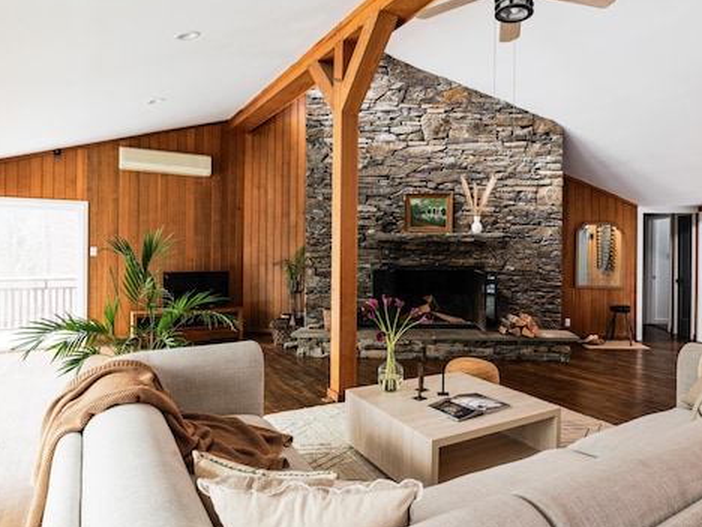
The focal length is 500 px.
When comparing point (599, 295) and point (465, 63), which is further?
point (599, 295)

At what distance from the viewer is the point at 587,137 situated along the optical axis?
5614 mm

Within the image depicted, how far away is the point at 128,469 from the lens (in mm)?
1170

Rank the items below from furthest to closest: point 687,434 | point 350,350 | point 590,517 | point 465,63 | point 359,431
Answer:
point 465,63, point 350,350, point 359,431, point 687,434, point 590,517

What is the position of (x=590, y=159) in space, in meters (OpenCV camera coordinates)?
(3.06, -1.32, 6.06)

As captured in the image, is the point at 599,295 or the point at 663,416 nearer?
the point at 663,416

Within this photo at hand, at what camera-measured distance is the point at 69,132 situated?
5683 mm

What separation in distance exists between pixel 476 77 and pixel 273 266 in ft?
12.5

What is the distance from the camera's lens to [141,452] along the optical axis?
127 centimetres

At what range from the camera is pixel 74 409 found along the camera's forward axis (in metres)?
1.78

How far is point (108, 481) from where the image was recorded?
114 centimetres

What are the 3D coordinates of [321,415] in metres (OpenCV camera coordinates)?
(-0.20, 1.13, 3.79)

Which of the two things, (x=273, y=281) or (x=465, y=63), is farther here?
(x=273, y=281)

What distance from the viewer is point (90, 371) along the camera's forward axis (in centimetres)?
212

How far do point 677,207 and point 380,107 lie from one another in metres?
4.39

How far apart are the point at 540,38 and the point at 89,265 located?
5.79 m

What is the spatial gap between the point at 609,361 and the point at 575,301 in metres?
1.53

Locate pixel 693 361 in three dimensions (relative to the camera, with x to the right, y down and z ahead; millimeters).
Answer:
(1899, 541, 2593)

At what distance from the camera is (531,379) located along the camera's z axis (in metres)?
4.73

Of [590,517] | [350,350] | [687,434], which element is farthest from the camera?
[350,350]

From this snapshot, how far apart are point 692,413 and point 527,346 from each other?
10.7 feet

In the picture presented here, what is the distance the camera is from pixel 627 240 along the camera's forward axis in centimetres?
675

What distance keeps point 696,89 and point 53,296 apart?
8.00m
